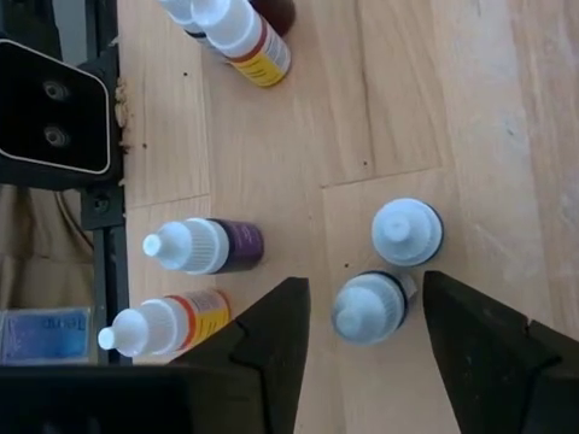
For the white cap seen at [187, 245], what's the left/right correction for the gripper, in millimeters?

Close to 51 mm left.

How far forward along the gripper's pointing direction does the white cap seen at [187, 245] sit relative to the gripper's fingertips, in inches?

0.2 in or so.

